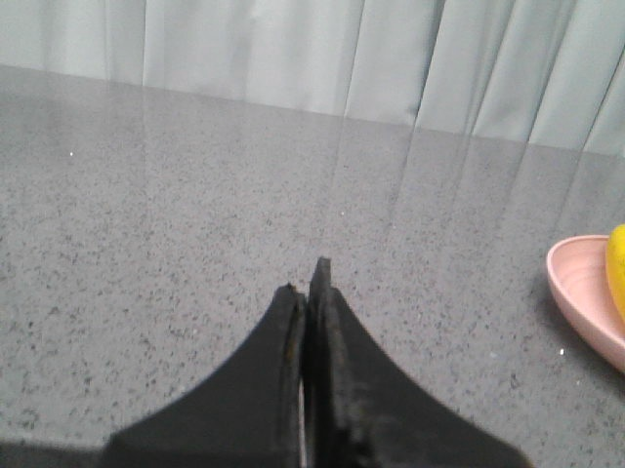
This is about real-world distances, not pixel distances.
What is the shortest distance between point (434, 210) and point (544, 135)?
43.3 cm

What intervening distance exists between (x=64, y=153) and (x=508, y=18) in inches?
24.44

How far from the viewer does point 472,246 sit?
0.387 m

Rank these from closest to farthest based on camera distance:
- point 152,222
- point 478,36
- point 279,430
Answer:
point 279,430 → point 152,222 → point 478,36

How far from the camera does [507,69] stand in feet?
2.412

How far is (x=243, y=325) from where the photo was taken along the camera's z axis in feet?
0.828

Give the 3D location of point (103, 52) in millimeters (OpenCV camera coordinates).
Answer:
(-319, -243, 731)

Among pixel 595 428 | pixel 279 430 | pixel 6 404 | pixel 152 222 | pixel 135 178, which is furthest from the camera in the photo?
pixel 135 178

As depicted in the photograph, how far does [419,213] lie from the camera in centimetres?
43.7

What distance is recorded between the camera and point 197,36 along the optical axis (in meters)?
0.720

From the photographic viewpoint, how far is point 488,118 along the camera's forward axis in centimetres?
76.6

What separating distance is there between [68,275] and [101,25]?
571mm

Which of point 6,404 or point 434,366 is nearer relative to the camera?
point 6,404

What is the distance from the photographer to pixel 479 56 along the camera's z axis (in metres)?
0.727

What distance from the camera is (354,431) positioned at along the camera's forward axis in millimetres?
61

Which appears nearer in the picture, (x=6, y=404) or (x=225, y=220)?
(x=6, y=404)

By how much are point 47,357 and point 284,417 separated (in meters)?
0.189

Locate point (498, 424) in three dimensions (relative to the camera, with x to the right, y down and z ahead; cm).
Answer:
(8.2, 9.5, 21.5)

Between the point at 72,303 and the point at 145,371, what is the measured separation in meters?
0.066

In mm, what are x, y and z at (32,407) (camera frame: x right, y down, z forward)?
(-109, 76, 188)

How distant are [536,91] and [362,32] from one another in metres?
0.286

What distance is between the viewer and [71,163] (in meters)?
0.424

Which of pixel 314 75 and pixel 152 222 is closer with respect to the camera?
pixel 152 222
